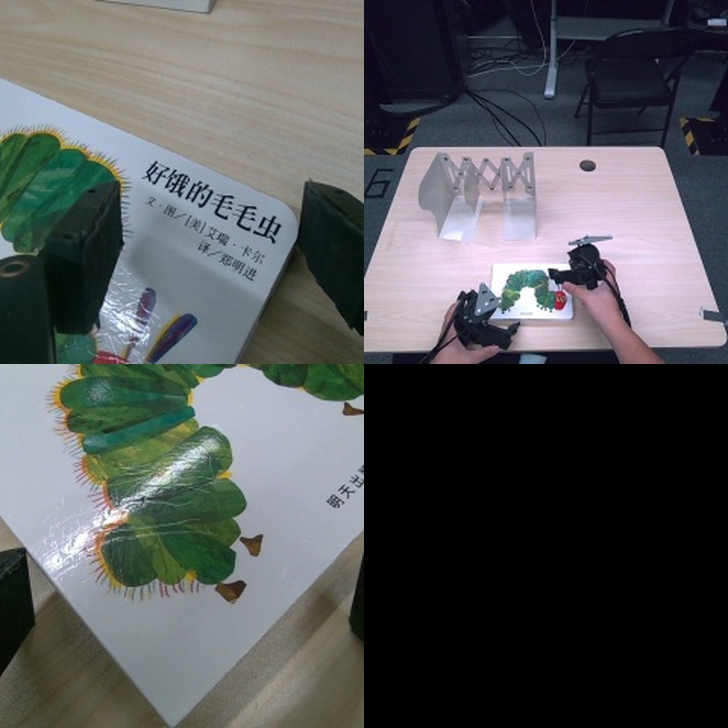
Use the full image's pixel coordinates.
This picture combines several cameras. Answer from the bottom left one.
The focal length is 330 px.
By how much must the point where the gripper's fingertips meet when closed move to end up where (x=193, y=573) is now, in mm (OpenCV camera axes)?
(-1, -1, -36)

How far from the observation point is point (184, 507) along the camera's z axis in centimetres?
8.4

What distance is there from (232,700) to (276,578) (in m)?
0.035

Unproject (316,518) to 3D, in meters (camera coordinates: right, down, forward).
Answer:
(0.034, -0.007, 0.086)

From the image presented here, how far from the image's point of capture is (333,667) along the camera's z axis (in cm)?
9.1

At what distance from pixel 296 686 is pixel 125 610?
0.167 feet

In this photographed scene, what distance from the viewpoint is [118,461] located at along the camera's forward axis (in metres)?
0.089

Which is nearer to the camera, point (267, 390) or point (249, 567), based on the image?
point (249, 567)

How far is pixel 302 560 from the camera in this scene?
8.2 centimetres

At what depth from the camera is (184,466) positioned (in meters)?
0.089

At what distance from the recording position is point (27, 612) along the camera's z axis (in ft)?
0.251

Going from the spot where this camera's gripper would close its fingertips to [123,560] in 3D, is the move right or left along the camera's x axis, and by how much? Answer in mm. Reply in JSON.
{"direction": "left", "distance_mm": 17}

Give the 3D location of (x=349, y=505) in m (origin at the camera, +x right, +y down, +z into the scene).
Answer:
(0.043, -0.010, 0.088)

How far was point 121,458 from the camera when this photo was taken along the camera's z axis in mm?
89

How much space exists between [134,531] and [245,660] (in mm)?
46

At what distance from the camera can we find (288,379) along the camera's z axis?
4.17 inches

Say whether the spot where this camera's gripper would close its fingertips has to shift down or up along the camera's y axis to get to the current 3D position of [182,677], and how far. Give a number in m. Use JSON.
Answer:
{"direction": "down", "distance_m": 0.021}

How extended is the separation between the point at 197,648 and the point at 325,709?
4.1 centimetres

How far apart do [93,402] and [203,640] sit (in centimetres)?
7.6

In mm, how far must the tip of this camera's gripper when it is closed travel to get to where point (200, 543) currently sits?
34

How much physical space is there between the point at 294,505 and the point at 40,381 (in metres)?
0.086

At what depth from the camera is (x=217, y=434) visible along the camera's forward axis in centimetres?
9.4

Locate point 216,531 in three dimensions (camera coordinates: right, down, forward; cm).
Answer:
(0.8, -0.4, 8.2)

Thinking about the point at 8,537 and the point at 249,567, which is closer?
the point at 249,567
